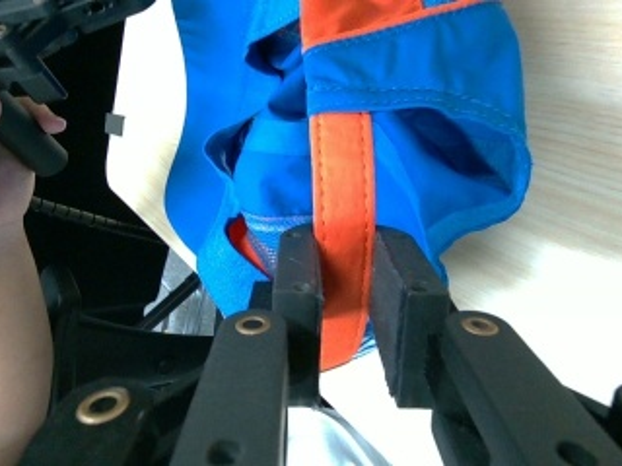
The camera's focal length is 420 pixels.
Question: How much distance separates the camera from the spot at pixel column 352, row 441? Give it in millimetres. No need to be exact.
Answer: 235 mm

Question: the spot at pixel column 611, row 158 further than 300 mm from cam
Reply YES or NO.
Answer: NO

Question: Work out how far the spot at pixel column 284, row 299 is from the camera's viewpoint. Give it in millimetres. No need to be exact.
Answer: 77 mm

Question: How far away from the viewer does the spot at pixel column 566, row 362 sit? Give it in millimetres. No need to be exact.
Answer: 143 mm

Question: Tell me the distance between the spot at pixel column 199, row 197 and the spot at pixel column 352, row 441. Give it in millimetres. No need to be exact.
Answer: 177 mm

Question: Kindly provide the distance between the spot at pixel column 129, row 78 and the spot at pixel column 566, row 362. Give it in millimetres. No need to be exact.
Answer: 416 mm

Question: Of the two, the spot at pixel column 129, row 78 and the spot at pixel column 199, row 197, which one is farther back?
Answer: The spot at pixel column 129, row 78

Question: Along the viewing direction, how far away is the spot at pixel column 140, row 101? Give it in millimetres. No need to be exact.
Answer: 384 mm

